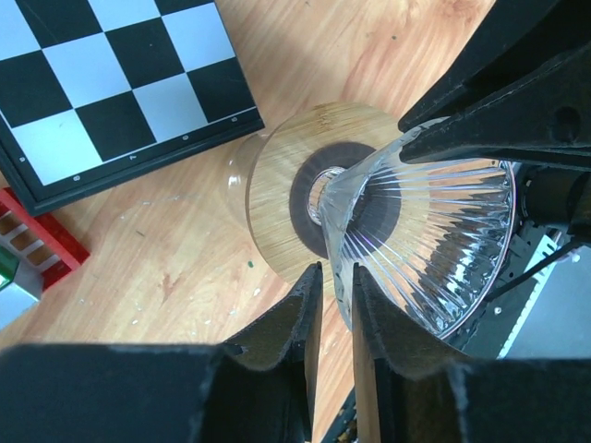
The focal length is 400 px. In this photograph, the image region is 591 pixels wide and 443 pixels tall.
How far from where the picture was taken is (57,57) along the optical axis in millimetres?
254

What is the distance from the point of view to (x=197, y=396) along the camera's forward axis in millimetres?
32

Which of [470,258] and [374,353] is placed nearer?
[374,353]

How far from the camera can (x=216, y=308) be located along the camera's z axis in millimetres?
342

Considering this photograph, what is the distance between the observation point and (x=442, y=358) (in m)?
0.07

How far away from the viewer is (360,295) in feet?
0.36

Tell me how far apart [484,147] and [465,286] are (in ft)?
0.28

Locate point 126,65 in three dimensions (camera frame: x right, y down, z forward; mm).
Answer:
(-105, -99, 264)

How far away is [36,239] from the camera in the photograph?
0.979ft

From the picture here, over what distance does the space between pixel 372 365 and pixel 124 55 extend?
0.865 feet

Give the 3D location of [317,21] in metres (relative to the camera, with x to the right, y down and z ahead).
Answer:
(0.018, -0.164, 0.328)

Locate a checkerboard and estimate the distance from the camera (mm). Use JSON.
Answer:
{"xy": [99, 83], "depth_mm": 262}

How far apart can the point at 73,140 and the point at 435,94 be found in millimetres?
228

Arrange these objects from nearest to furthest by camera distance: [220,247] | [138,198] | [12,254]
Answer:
[12,254] < [138,198] < [220,247]

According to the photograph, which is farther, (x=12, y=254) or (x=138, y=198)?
(x=138, y=198)

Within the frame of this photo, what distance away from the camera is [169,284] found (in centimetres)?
32.9

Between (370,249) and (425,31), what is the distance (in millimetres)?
267

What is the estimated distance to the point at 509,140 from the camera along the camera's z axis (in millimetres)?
97
